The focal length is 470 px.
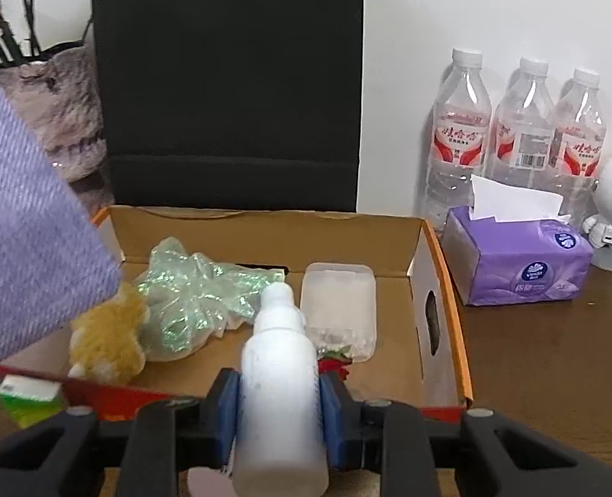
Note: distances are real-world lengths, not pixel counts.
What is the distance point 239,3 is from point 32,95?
23.8cm

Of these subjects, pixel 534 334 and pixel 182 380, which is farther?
pixel 534 334

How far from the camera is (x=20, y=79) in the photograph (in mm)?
395

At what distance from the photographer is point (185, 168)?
1.457ft

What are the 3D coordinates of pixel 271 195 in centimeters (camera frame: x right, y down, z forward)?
(-3.3, -5.1, 45.0)

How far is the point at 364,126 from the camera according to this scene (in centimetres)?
53.1

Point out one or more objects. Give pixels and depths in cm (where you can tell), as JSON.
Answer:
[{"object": "purple tissue box", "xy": [518, 264], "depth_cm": 41.4}, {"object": "frosted rectangular plastic case", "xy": [339, 308], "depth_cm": 37.8}, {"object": "crumpled clear-green plastic bag", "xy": [204, 301]}, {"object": "black paper shopping bag", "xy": [229, 69], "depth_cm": 39.0}, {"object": "white plastic spray bottle", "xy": [283, 383], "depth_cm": 12.7}]

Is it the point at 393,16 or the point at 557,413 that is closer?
the point at 557,413

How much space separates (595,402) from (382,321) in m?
0.214

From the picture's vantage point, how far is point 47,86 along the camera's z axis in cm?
41.2

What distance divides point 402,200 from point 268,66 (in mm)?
266

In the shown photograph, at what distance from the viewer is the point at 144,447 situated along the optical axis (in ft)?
0.235

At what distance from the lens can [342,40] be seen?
1.192ft

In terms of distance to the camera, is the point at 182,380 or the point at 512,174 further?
the point at 512,174

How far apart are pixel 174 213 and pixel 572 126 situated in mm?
444

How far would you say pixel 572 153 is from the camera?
458 mm

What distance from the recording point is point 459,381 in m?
0.274

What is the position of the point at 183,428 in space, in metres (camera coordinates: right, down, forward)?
(-0.026, 0.038, 0.092)
